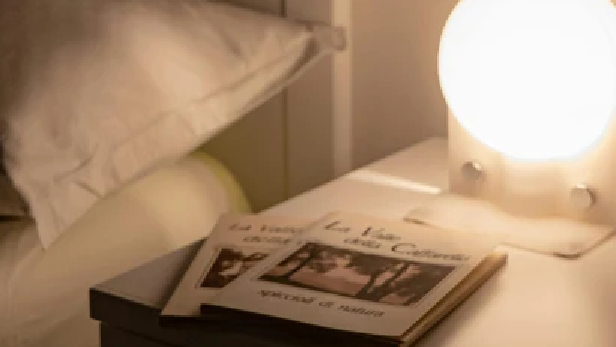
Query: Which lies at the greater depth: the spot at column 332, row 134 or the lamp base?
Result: the spot at column 332, row 134
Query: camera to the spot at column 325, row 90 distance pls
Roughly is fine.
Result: 2.2 meters
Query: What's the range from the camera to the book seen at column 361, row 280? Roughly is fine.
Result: 1.8 meters
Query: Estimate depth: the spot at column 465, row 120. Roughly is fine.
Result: 2.0 meters
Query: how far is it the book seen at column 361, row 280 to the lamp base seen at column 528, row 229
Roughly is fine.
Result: 0.2 meters
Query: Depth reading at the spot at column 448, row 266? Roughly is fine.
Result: 1.8 meters
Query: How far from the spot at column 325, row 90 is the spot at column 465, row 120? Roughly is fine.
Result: 0.3 meters
